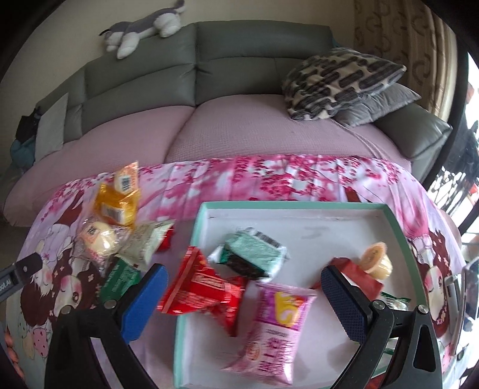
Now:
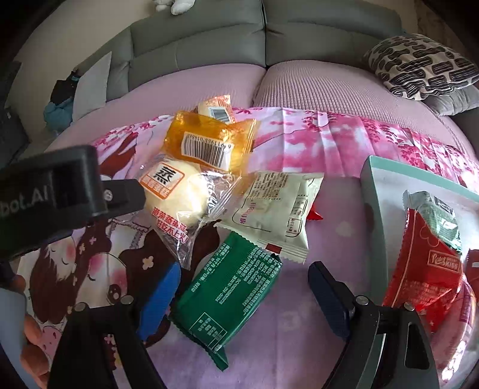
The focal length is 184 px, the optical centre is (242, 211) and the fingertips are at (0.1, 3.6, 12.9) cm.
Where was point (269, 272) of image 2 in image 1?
[131, 276]
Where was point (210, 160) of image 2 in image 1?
[115, 219]
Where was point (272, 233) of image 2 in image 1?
[135, 258]
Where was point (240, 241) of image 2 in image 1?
[122, 263]
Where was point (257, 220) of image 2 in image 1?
[130, 252]
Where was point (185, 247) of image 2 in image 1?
[103, 267]
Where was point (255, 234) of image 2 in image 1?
[128, 259]
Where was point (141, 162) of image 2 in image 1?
[85, 217]
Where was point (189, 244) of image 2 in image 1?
[105, 265]
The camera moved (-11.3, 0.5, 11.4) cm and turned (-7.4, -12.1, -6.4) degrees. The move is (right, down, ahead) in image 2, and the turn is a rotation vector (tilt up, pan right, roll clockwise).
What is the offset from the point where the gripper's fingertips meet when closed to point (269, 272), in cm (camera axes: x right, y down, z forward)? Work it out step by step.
In image 1: (131, 276)
Lens distortion: too large to triangulate
Depth by eye ≈ 10.0 cm
Right of the camera ≈ 1.5 cm
Down from the camera ≈ 3.5 cm
From the fingertips = (right, down, depth) - fingertips = (1.5, 3.5, 10.0) - (0.1, 3.6, 12.9) = (1.4, -0.1, -2.9) cm
If I closed now, would that point be between the fingertips? maybe
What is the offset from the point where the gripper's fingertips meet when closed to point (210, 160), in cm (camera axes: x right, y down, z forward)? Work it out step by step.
In image 1: (115, 219)
Lens distortion: too large to triangulate
Depth by eye ≈ 15.6 cm
Right of the camera ≈ -2.9 cm
Down from the camera ≈ -4.5 cm
From the fingertips = (right, down, depth) - fingertips = (-2.9, -4.5, 15.6) - (0.1, 3.6, 12.9) = (-3.0, -8.1, 2.7) cm
If I closed now, would that point be between the fingertips? no
